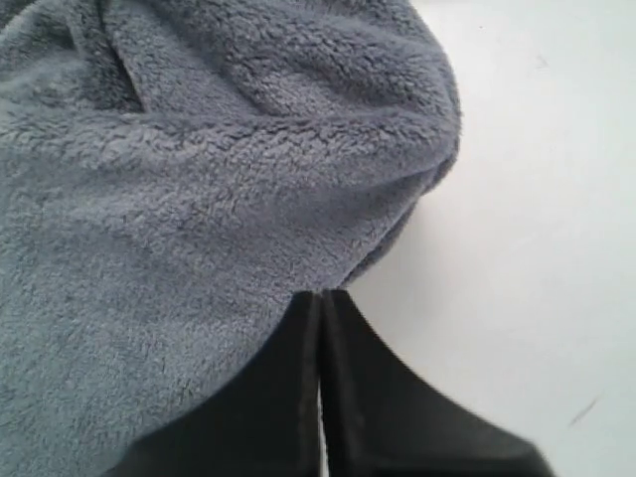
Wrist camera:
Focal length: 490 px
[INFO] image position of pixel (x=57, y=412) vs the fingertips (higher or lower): Lower
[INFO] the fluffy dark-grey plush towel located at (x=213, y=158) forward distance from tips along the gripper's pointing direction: 3.6 centimetres
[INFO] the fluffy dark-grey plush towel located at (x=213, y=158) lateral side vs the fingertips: Left
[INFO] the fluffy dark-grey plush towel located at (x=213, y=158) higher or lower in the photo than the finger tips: Higher
